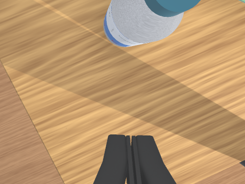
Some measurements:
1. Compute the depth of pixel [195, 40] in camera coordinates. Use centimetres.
25.2 cm
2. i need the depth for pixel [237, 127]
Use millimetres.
290 mm
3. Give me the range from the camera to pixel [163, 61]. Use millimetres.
249 mm
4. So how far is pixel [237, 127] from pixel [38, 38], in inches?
12.1 in
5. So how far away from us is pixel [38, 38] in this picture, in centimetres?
21.5 cm
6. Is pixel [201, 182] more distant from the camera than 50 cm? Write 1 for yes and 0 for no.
1
